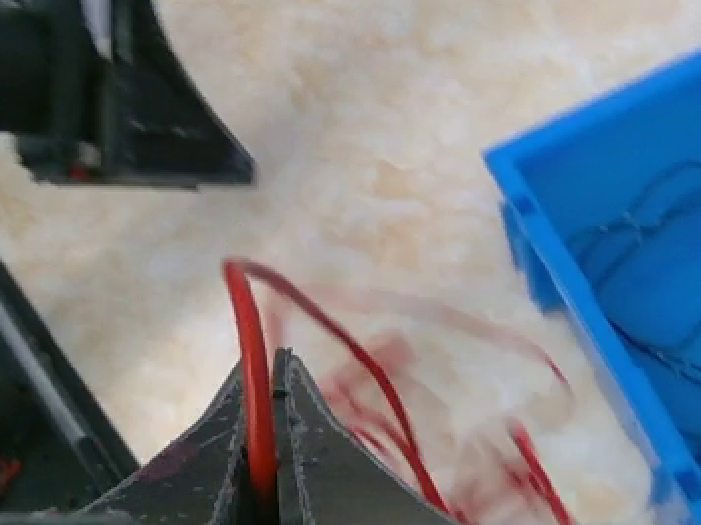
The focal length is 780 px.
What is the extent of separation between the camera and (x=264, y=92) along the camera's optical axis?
59.1 cm

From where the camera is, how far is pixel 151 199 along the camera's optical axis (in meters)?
0.574

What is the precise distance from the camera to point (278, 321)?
49.7 cm

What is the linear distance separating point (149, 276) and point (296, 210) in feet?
0.375

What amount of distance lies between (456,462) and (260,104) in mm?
306

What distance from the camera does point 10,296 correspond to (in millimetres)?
571

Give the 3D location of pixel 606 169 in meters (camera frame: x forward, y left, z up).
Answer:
(0.396, -0.127, 0.046)

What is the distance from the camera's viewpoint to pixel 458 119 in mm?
528

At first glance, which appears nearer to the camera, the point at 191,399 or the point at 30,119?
the point at 30,119

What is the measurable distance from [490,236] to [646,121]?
0.418 ft

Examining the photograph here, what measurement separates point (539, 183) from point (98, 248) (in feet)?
1.095

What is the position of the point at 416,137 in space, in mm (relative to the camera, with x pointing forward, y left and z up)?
(531, -44, 84)

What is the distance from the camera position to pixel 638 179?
1.341ft

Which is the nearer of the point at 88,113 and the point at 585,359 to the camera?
the point at 88,113

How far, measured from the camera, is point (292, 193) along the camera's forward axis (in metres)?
0.538

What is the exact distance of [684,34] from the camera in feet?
1.670

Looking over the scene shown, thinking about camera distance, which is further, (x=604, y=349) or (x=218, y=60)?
(x=218, y=60)

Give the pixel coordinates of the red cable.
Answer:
[250, 377]
